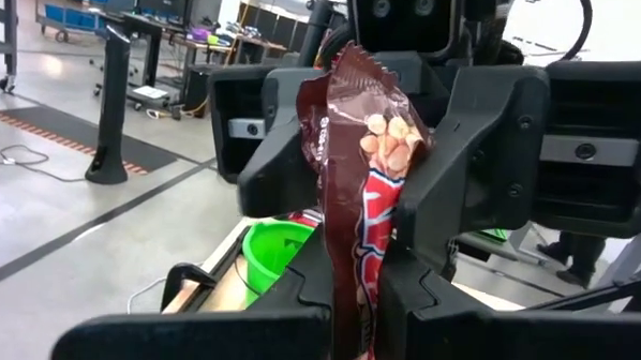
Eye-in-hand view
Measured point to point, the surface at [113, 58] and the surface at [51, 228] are 3 feet apart.
